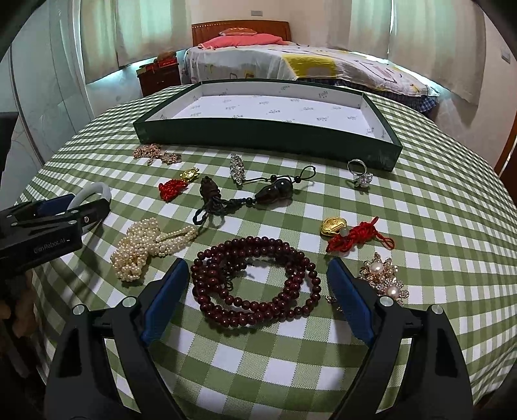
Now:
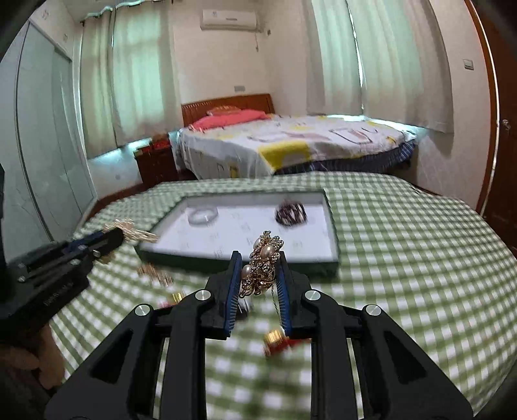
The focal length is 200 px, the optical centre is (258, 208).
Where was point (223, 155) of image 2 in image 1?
[239, 64]
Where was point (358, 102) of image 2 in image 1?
[384, 46]
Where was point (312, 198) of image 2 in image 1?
[349, 98]
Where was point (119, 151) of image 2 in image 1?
[120, 72]
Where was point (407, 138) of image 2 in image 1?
[430, 93]
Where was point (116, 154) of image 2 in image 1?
[118, 75]
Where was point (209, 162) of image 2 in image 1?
[220, 73]
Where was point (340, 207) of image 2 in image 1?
hidden
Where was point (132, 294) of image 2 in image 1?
[122, 180]
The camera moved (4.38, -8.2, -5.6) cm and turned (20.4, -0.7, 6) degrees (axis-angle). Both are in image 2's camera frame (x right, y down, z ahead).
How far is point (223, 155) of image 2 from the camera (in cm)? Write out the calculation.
Same point in image 1: (239, 64)
Lens distortion: too large to triangulate
Estimated depth ~ 96.5 cm
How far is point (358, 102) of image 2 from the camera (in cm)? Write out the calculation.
Same point in image 1: (384, 46)
Lens distortion: too large to triangulate
Estimated depth ~ 155.0 cm
